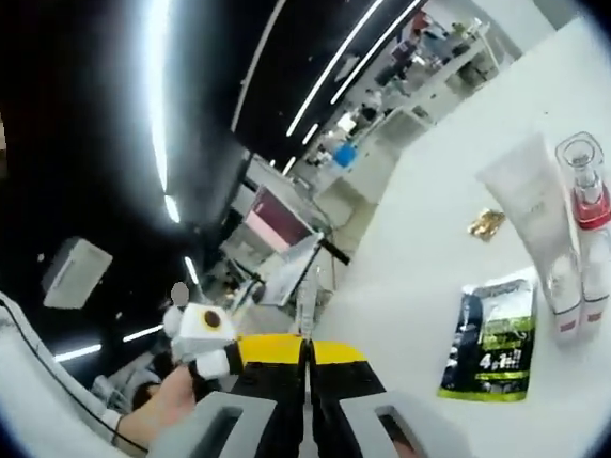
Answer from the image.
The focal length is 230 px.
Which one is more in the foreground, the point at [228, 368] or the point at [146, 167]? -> the point at [228, 368]
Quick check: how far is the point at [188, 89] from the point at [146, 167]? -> about 1.07 meters
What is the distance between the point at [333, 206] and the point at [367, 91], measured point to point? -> about 2.46 meters
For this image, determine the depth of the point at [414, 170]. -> about 0.78 meters
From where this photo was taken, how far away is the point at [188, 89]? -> about 2.12 meters
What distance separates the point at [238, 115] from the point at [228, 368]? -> about 3.81 meters
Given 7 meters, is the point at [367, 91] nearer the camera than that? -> yep
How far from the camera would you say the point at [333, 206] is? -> about 3.81 meters
